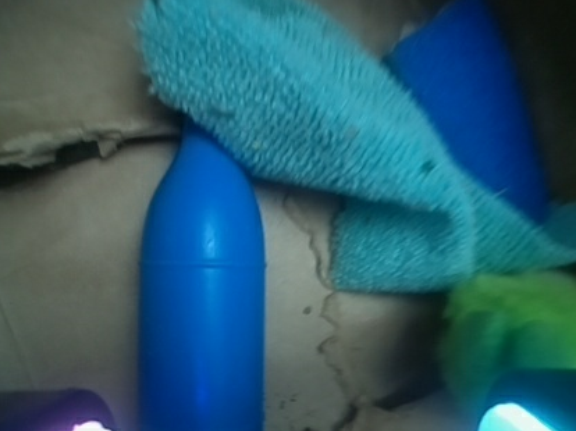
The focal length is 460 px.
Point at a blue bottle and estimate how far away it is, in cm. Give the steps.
Location: (202, 309)
Edge pixels: (139, 303), (263, 303)
Size in pixels = 263 − 139 = 124 px
Actual size ≈ 3.2 cm
Depth = focal length × actual size ÷ size in pixels = 460 × 3.2 ÷ 124 = 11.9 cm
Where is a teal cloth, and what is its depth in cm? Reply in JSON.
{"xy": [245, 56], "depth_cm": 10.2}
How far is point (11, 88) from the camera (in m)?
0.132
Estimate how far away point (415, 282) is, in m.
0.128
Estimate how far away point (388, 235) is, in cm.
12.9
